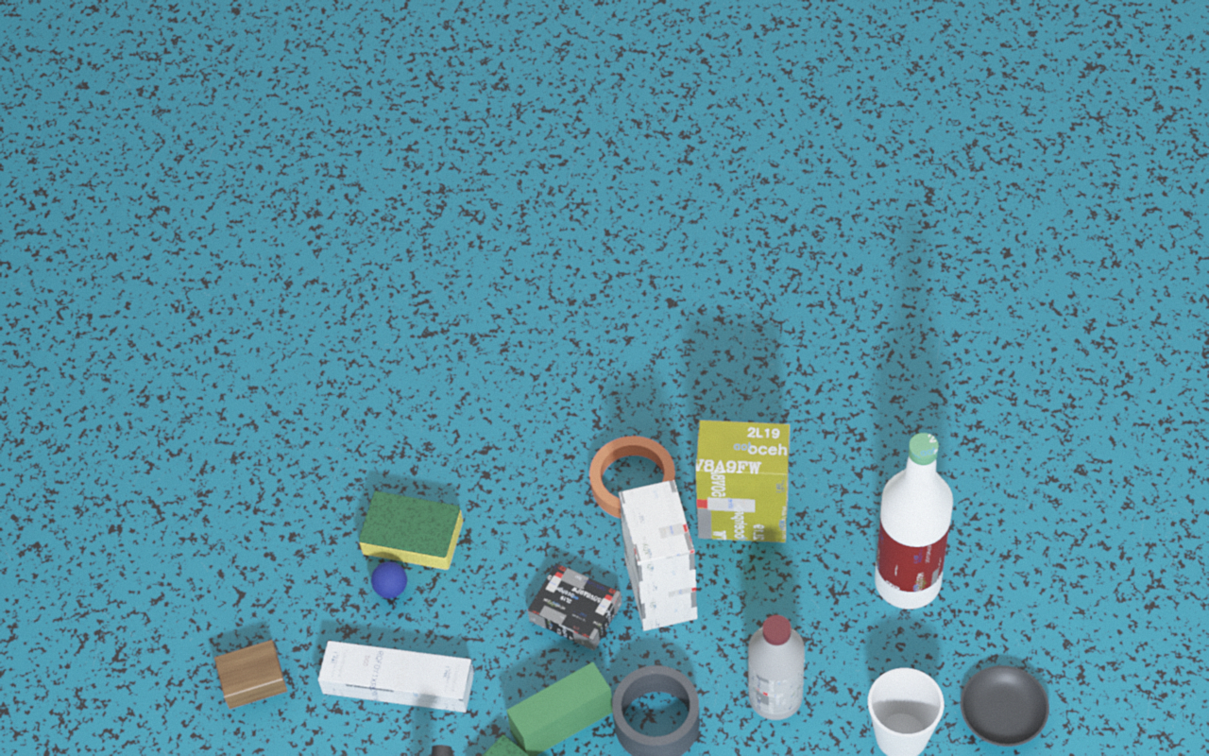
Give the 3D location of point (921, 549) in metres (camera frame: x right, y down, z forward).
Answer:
(0.346, 0.187, 2.632)

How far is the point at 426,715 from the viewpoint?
8.897ft

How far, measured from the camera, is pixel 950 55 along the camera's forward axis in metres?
3.18

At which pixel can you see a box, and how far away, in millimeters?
[742, 480], 2691 millimeters

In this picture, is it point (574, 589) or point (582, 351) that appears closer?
point (574, 589)

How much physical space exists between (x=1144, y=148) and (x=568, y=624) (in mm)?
994

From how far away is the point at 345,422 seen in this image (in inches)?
115.15

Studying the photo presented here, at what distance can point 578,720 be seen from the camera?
2668 millimetres

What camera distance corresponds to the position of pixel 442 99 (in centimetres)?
318.6

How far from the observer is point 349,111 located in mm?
3183

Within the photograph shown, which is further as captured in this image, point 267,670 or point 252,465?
point 252,465

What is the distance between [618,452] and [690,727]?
381 mm

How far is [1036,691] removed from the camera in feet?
8.78

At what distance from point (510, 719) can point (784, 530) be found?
0.39 meters

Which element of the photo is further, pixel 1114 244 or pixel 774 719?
pixel 1114 244

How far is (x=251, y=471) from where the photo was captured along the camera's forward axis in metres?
2.90

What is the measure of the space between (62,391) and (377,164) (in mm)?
502

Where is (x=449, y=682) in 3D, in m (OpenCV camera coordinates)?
(-0.174, 0.340, 2.691)
